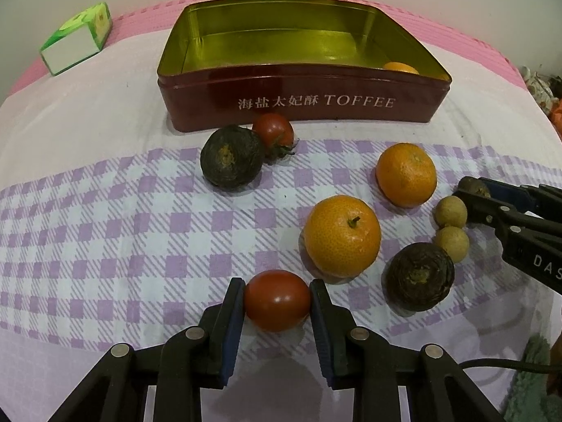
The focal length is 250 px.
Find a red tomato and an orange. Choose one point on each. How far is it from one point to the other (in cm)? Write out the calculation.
Red tomato: at (278, 298), depth: about 10.2 cm
Orange: at (341, 233), depth: about 11.3 cm
Offset in the image plane: about 3.9 cm
Depth offset = 11.3 - 10.2 = 1.1 cm
Distance = sqrt(offset in the image plane^2 + depth offset^2) = sqrt(3.9^2 + 1.1^2) = 4.1 cm
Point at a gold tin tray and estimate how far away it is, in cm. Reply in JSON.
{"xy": [323, 51], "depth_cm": 23.2}
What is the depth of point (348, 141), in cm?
17.5
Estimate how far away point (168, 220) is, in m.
0.14
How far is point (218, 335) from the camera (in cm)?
7.8
